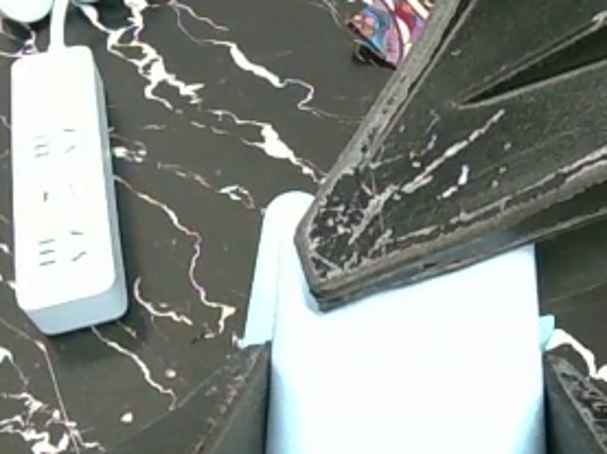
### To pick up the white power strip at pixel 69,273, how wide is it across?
4.8 cm

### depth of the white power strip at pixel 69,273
38.7 cm

